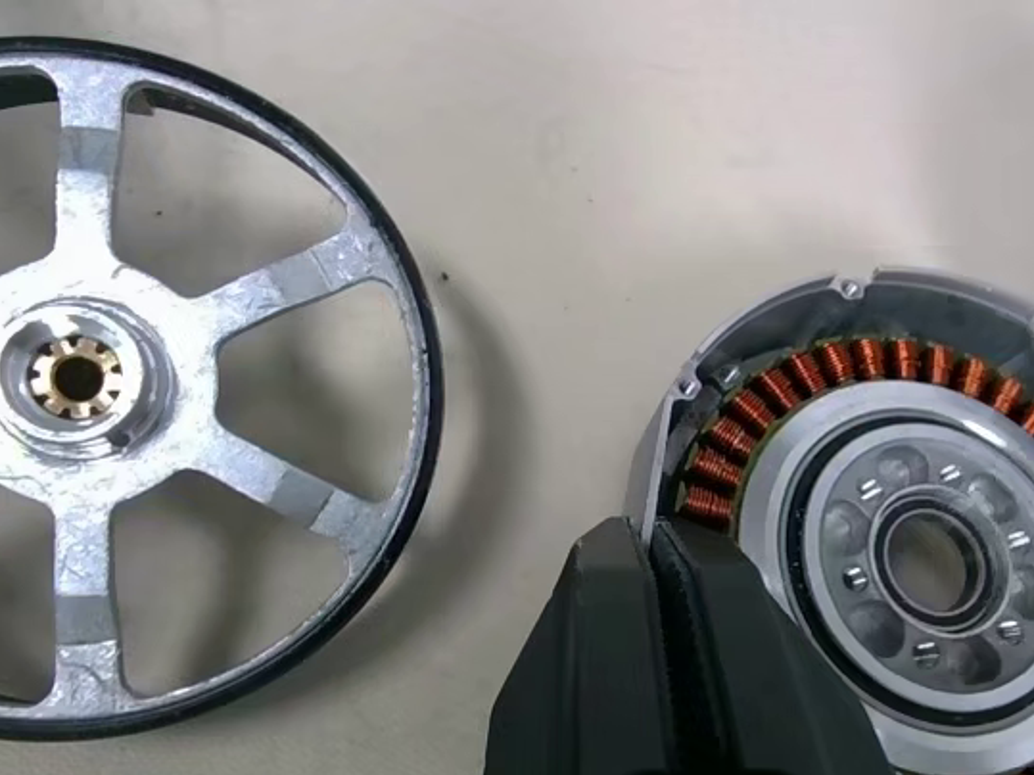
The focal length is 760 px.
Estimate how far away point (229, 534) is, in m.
0.109
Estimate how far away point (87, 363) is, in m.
0.092
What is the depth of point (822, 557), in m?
0.109
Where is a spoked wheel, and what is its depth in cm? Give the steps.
Pixel: (94, 363)
Endpoints: (197, 70), (197, 712)
Size in the image = 712 - 70 = 642 px
Actual size ≈ 8.3 cm
Depth = focal length × actual size / size in the image = 760 × 8.3 / 642 = 9.8 cm
